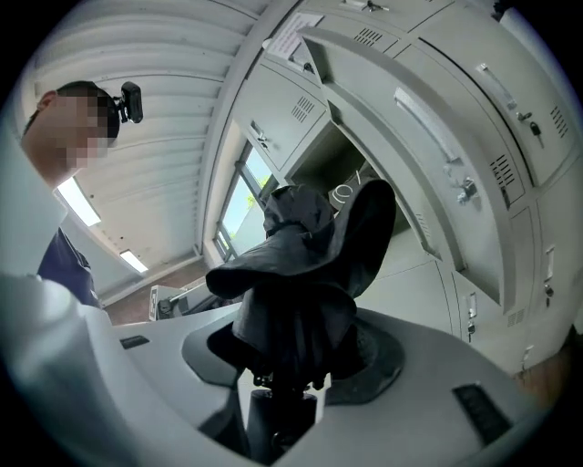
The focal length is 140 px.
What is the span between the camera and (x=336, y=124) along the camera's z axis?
29.4cm

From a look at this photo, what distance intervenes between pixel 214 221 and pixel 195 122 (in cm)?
198.5

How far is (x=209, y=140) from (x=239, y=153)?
418mm

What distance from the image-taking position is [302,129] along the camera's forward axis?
0.358 metres

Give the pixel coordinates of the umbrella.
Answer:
(310, 265)

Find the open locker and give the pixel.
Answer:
(339,160)

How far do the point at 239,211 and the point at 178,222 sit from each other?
1.410 m

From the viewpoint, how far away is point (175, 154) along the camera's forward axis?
49.85 inches

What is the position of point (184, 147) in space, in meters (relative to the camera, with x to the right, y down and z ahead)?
(-1.323, -1.046, 1.278)

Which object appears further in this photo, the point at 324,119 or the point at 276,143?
the point at 276,143

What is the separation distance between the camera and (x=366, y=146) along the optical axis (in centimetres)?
27.1

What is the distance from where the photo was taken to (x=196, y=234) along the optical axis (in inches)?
123.52

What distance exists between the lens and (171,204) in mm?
1854

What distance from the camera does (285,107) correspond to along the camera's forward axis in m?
0.359

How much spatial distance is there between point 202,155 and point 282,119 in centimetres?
180.4

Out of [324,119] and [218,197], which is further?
[218,197]

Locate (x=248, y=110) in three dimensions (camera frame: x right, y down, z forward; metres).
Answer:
(-0.186, -0.516, 0.459)

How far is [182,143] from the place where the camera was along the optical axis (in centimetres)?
122.2

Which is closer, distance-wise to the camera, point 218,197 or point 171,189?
point 171,189
